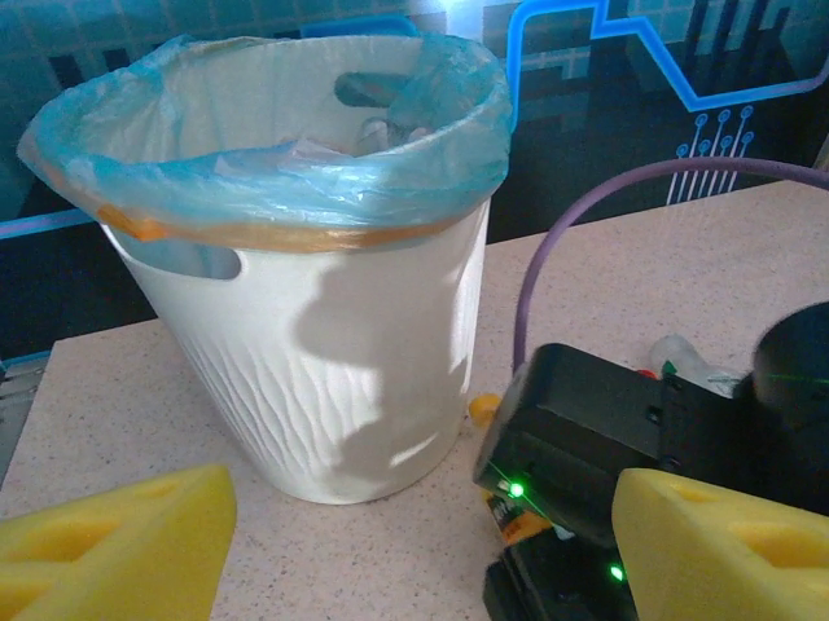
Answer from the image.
How far are the pincers' tips from the bin at [337, 388]?
0.223m.

